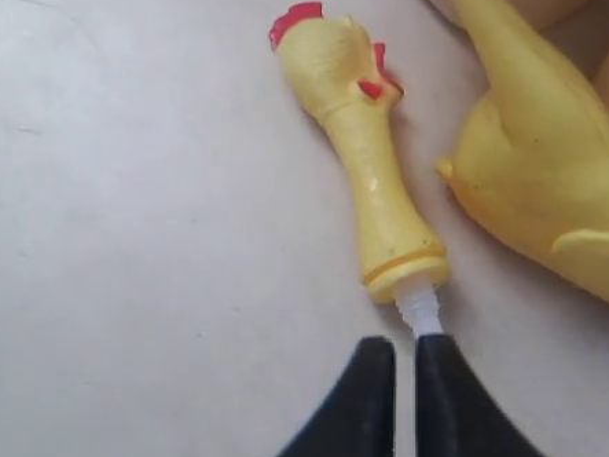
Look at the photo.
How far the fingers are from the tube at 419,313? Report lengths in meters. A rough figure will do. -> 0.17
